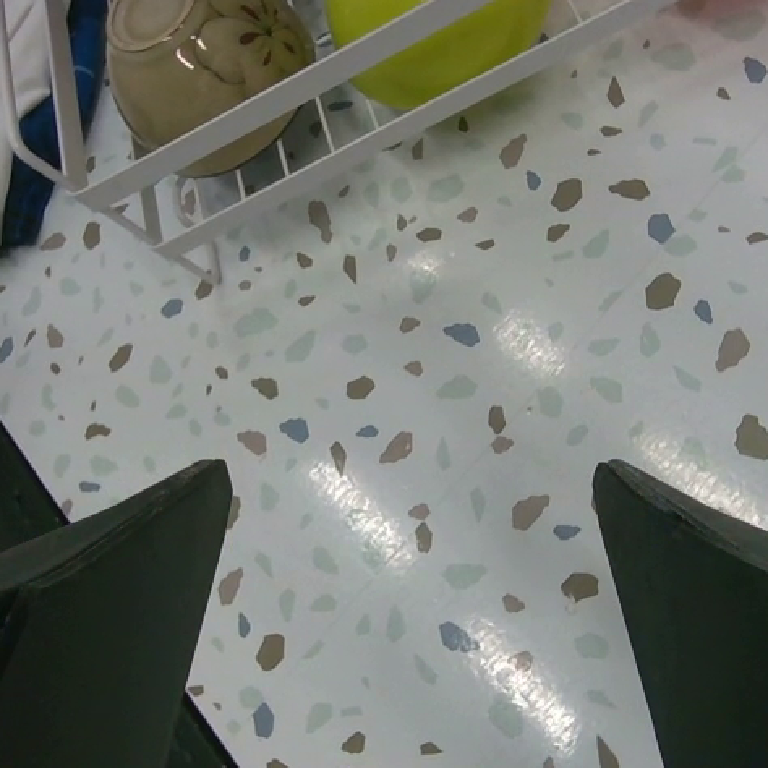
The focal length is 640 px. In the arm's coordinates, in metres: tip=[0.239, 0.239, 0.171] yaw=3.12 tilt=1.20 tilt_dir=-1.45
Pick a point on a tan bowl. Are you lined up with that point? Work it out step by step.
Tan bowl: at (187, 60)
Where the gripper would land if it went straight down: (526, 534)
Error right in the image ≈ -0.129 m
Error up in the image ≈ 0.210 m
Image right, in the arm's axes = (cos(yaw), sin(yaw)) = (cos(3.12), sin(3.12)) = (-1.000, 0.022)
Image up, in the arm's axes = (-sin(yaw), cos(yaw)) = (-0.022, -1.000)
Move = error right * image right + error up * image up = -0.129 * (-1.000, 0.022) + 0.210 * (-0.022, -1.000) = (0.124, -0.213) m
Goal = tip + move = (0.239, 0.239) + (0.124, -0.213) = (0.363, 0.026) m
Distance to move = sqrt(0.124^2 + (-0.213)^2) = 0.246 m
Lined up (within 0.02 m)? 0.246 >= 0.02, so no
